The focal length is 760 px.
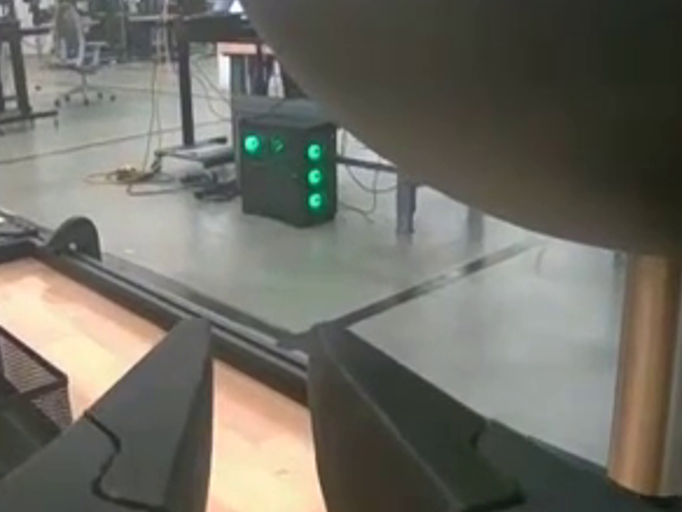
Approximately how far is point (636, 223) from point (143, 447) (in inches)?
3.22

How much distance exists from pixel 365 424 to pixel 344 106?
0.192 ft

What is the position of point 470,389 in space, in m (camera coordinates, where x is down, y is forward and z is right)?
(0.370, 2.230, 0.345)

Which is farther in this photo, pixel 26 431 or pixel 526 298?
pixel 526 298

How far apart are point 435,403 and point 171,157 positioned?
175.65 inches

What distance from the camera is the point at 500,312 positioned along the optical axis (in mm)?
2721

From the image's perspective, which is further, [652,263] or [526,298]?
[526,298]

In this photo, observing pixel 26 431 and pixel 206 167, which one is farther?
pixel 206 167

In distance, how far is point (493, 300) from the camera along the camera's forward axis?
9.279ft

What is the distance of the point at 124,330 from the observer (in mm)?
595

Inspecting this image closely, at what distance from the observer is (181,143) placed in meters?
4.632

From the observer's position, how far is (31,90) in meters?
4.753

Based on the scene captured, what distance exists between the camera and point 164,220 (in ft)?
12.130

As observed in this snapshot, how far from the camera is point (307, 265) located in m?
3.138

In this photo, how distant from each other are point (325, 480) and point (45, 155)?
479.3 cm

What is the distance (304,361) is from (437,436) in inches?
17.27

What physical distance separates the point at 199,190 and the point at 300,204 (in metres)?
0.858

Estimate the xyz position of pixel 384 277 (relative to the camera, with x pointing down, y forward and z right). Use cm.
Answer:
(8.0, 303.6, 15.1)

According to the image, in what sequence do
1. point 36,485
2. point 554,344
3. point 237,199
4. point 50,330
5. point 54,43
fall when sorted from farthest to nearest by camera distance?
point 54,43 > point 237,199 > point 554,344 > point 50,330 > point 36,485

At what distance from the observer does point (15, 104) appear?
477.3cm

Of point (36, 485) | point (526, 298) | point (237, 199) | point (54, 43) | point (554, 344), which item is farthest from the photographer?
point (54, 43)

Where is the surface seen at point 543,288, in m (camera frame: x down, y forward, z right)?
(0.116, 2.928, 0.704)

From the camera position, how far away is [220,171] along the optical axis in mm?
4211
